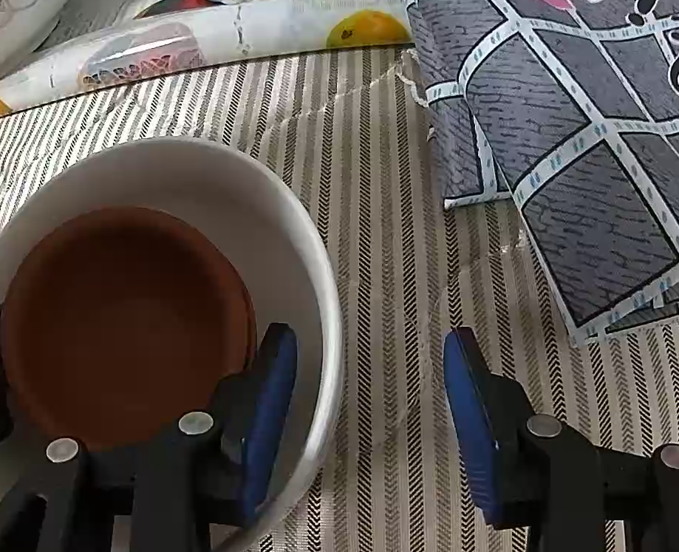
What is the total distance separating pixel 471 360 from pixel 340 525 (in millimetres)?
74

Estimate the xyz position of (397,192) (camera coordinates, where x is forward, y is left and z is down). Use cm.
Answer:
(17.2, -2.2, -3.2)

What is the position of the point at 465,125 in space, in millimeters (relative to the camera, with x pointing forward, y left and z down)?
(149, -44, -52)

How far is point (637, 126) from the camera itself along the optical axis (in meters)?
0.11

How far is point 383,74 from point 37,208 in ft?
0.52

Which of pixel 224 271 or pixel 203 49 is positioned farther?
pixel 203 49

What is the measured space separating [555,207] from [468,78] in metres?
0.05

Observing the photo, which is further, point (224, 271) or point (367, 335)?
point (367, 335)

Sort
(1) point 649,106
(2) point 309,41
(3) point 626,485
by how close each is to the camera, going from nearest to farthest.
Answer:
(3) point 626,485 < (1) point 649,106 < (2) point 309,41

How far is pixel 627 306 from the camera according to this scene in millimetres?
96

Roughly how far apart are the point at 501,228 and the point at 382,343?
0.06 meters

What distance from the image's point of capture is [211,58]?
7.92 inches

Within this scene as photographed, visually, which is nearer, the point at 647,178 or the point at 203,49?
the point at 647,178

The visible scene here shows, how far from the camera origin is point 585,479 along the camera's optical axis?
0.06 m

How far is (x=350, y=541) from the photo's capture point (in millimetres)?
128

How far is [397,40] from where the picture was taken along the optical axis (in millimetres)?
193

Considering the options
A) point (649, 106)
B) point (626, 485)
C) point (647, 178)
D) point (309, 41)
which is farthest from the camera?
point (309, 41)

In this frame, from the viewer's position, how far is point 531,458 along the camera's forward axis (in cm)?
7.3

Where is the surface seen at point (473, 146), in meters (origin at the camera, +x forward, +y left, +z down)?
(0.149, -0.047, -0.045)

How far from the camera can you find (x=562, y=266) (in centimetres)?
11.0

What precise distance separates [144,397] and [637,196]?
14.0 cm

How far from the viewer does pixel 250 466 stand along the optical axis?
0.08 meters
